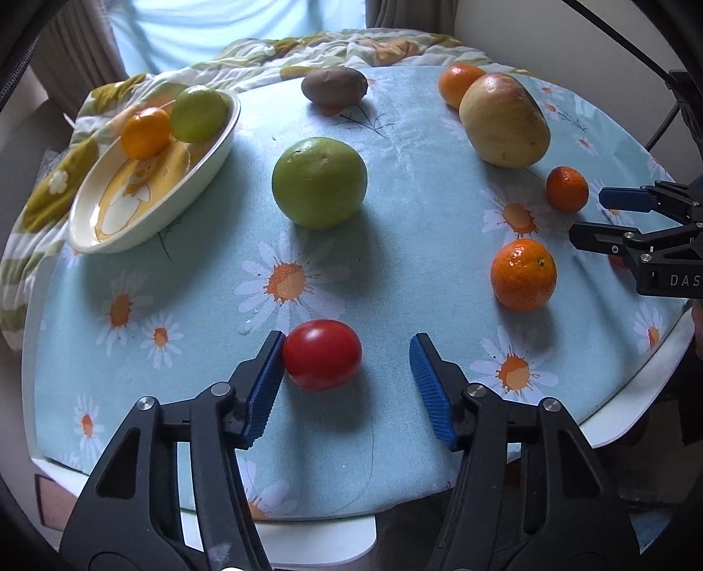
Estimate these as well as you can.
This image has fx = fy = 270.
Q: When rendering a z-buffer whose values increase with distance from the camera, which has the smaller value, the kiwi or the small red tomato at (323, 349)?
A: The small red tomato.
Q: If the mandarin at (523, 268) and the kiwi got mixed up and traded places, where would the kiwi sit relative to the mandarin at (523, 268) afterward, right or left?
A: Right.
Q: Rotate the picture so its left edge becomes the top. Is the small red tomato at (323, 349) now above or below the mandarin at (523, 268)?
A: Above.
Q: Suppose a lens blur is added that grows stronger with distance from the camera. Which of the kiwi or the green apple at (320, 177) would be less blurred?
A: The green apple.
